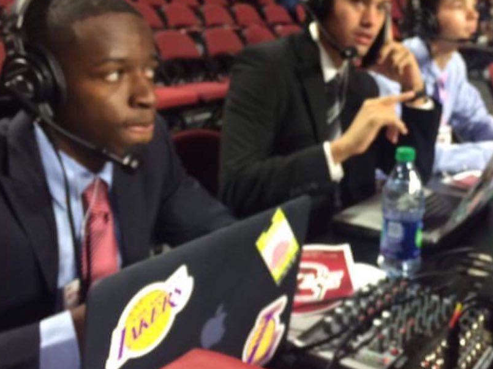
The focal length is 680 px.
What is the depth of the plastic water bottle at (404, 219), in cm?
120.1
